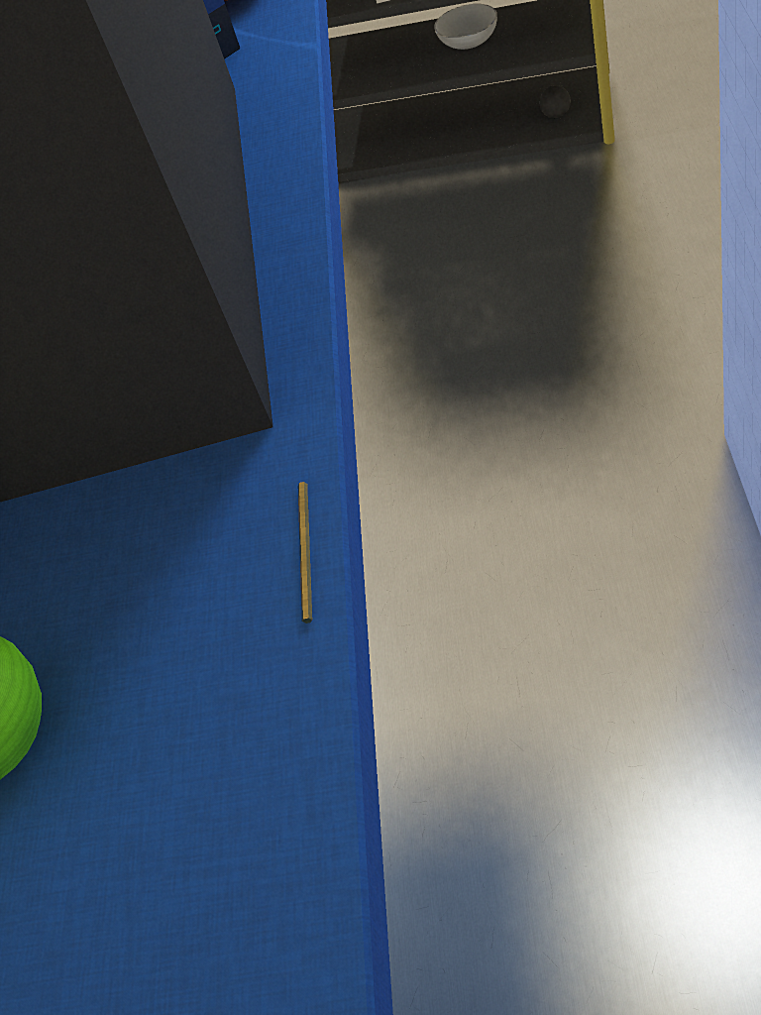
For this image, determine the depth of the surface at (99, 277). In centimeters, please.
43.7 cm.

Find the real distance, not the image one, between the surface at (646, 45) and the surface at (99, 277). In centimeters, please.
213.2 cm.

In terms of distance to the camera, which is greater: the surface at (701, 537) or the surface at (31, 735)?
The surface at (701, 537).

